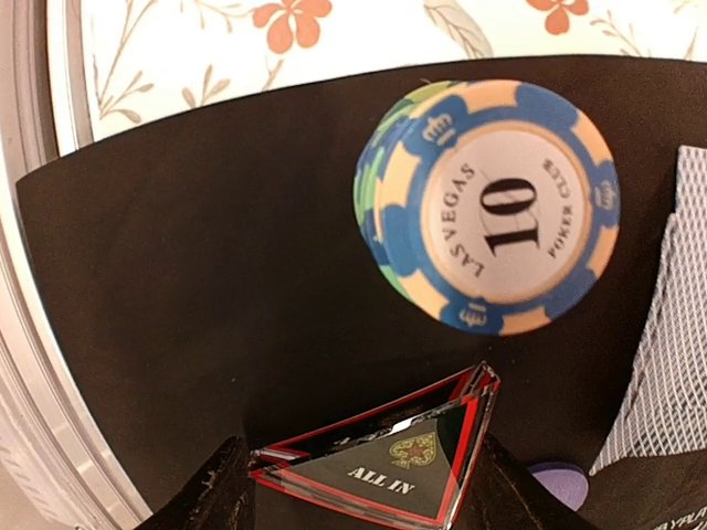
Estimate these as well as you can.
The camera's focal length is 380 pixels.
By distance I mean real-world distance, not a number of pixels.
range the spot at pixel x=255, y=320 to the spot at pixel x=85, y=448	0.118 m
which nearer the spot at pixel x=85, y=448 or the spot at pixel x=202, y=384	the spot at pixel x=202, y=384
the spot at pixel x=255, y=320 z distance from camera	0.088 m
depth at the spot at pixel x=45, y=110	0.080 m
